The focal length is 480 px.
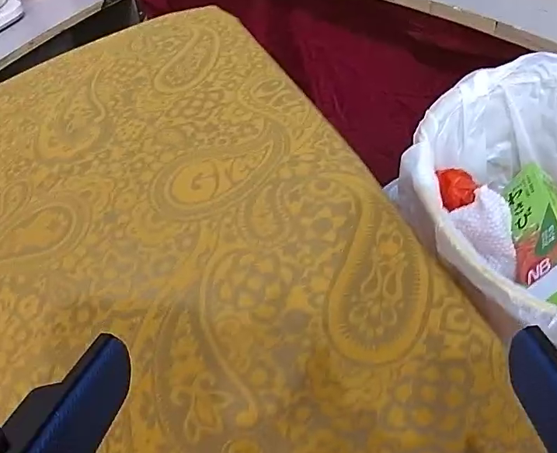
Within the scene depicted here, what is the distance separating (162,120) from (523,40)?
0.331 metres

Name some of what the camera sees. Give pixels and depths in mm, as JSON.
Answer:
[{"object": "white bag", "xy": [478, 124], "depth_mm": 361}, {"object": "yellow-clothed table", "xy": [80, 234], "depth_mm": 316}]

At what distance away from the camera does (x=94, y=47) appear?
0.494 meters

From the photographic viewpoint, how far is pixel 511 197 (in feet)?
1.207

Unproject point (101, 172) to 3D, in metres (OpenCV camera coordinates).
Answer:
(-0.139, -0.040, 0.354)

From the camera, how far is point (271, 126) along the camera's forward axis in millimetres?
364

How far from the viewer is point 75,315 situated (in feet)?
0.898

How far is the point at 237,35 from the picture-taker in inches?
18.29

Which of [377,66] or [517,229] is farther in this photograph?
[377,66]

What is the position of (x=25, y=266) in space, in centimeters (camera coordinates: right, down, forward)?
(-17.9, 3.0, 30.3)

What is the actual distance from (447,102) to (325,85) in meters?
0.442

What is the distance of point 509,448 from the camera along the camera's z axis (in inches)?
7.65

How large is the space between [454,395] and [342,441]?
0.060 metres

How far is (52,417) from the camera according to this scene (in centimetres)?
7.8

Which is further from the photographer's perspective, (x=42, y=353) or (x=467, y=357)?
(x=42, y=353)

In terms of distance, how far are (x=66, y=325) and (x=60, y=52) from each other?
1.870 feet

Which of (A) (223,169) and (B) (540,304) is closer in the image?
(B) (540,304)

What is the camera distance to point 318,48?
2.304 ft
